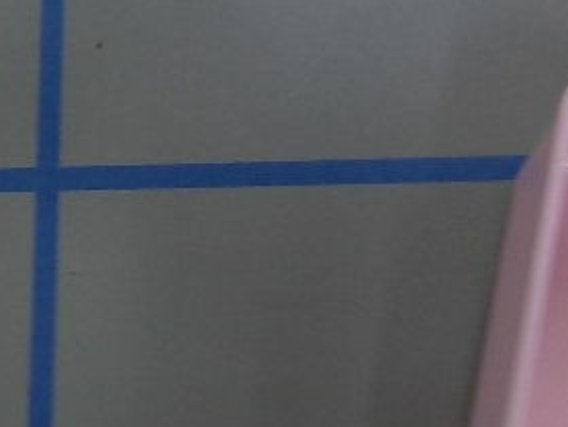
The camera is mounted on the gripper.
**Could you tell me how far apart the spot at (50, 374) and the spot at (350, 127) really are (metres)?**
0.156 m

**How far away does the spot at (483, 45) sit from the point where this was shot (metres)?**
0.390 m

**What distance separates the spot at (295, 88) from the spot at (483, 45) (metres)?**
0.079 m

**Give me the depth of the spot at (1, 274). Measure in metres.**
0.383 m

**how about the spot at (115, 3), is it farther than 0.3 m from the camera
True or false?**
True

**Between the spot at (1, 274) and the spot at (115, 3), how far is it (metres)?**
0.123 m

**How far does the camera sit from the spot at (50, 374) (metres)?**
0.378 m

